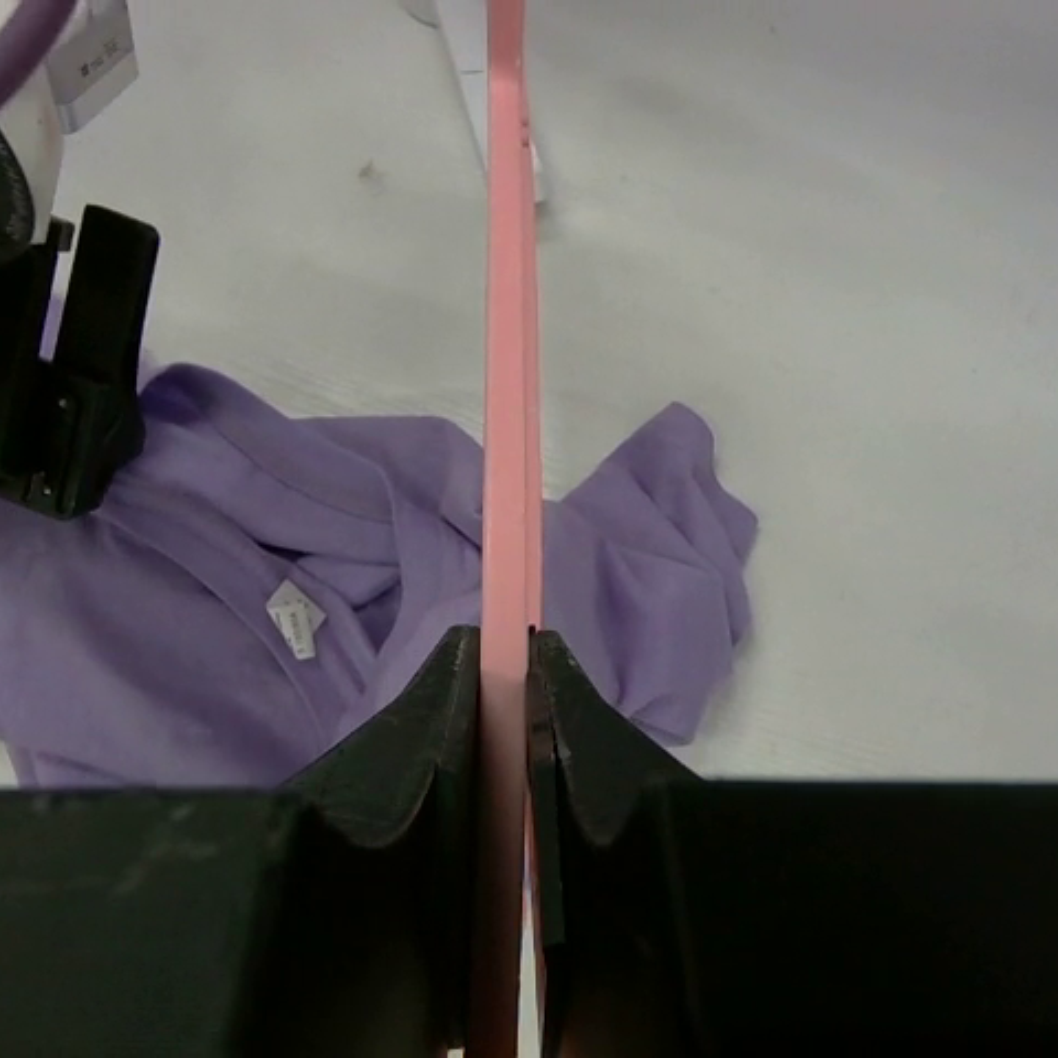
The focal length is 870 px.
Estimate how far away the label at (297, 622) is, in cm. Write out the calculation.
Actual size ≈ 2.6 cm
Opposite edges: (272, 597), (314, 639)
Size in the image = √((314 − 272)² + (639 − 597)²) = 59 px
Depth = focal length × actual size ÷ size in the image = 870 × 2.6 ÷ 59 = 38.3 cm
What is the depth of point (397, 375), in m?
0.439
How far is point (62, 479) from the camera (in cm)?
27.9
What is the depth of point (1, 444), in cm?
26.0
